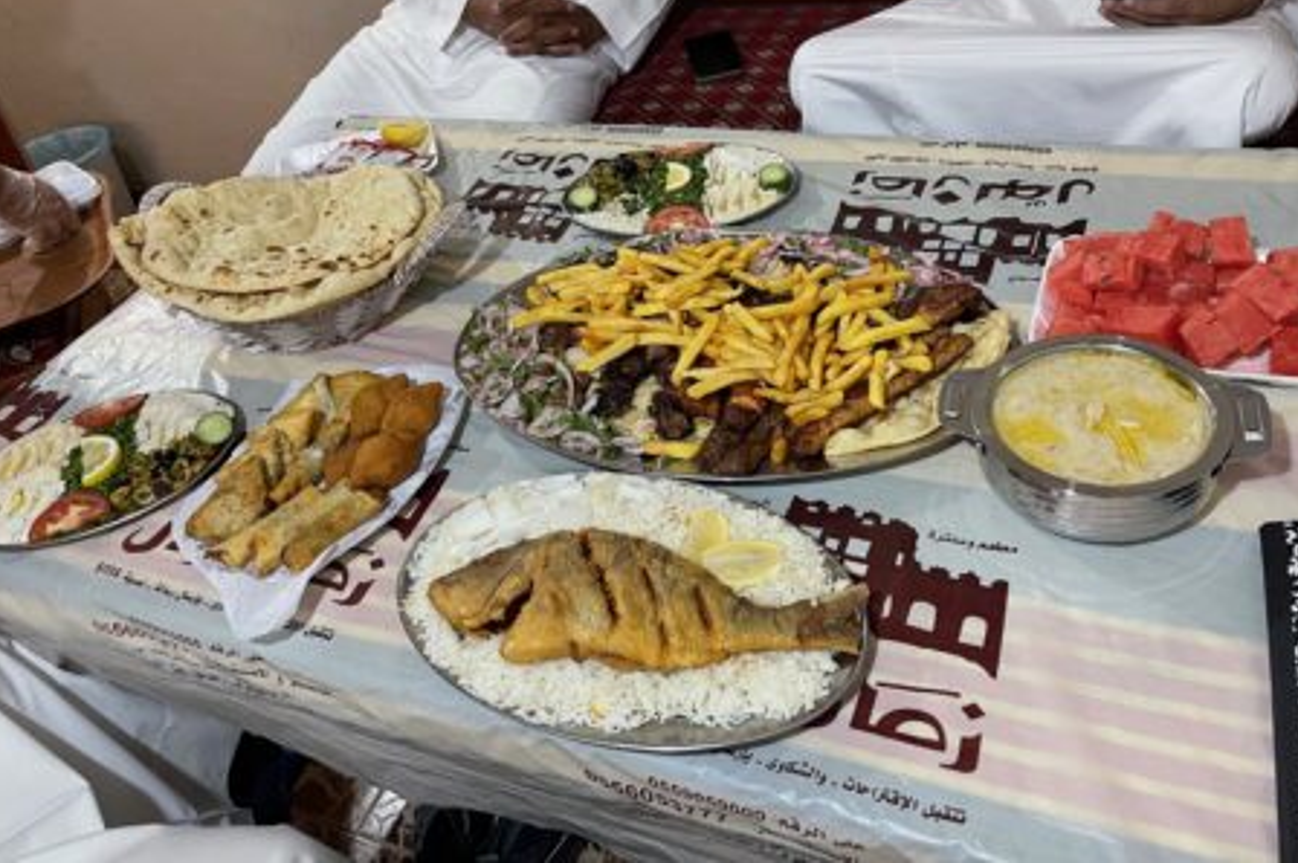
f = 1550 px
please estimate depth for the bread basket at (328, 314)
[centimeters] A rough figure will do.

Roughly 142 centimeters from the viewpoint.

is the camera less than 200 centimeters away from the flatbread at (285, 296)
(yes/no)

yes

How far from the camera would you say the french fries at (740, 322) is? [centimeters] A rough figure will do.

Somewhere near 129 centimeters.

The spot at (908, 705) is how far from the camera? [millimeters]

About 1051 millimeters.

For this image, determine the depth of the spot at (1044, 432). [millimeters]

Close to 1118 millimeters.

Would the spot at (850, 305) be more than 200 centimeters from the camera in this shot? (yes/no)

no

